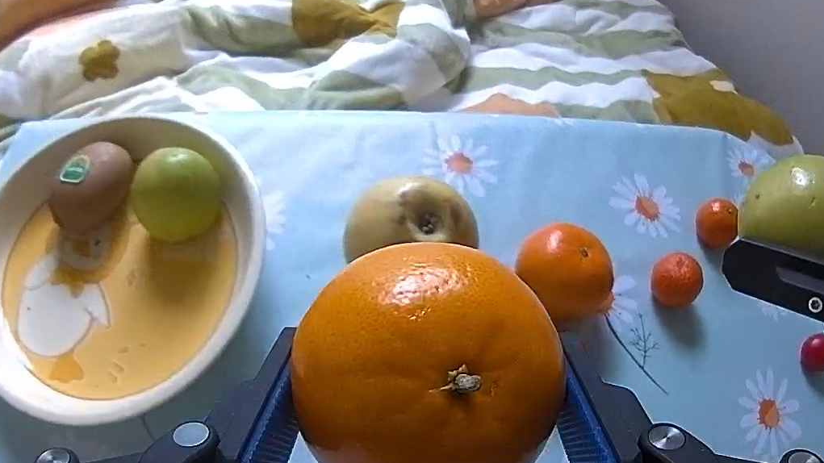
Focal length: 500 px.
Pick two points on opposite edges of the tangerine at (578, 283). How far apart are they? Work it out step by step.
Physical size: about 6.0 cm
Endpoints: (537, 230), (602, 313)
Size in pixels = sqrt((602 - 537)^2 + (313 - 230)^2) = 105 px
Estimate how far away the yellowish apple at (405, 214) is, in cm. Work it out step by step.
Physical size: about 6.3 cm
Endpoints: (346, 222), (470, 207)
Size in pixels = sqrt((470 - 346)^2 + (222 - 207)^2) = 125 px
Depth = focal length * physical size / size in pixels = 500 * 6.3 / 125 = 25.2 cm
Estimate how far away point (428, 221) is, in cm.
24.6
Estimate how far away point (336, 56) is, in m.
0.607
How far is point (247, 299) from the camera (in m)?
0.224
